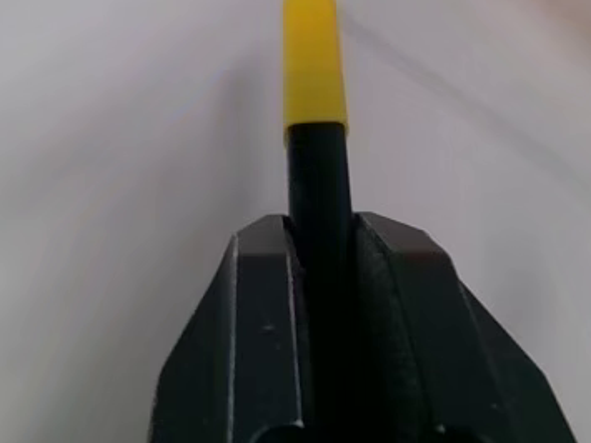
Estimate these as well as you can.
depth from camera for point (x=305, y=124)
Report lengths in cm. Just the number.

10.0

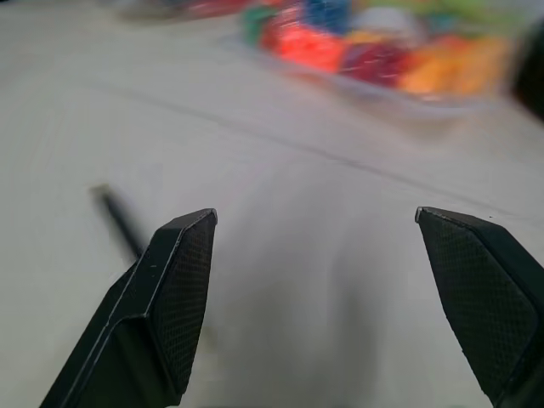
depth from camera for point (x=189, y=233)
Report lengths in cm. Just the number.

7.7

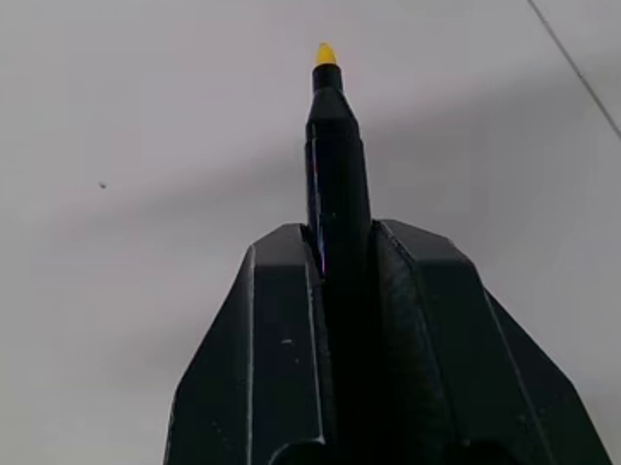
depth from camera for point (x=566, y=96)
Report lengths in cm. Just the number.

24.1

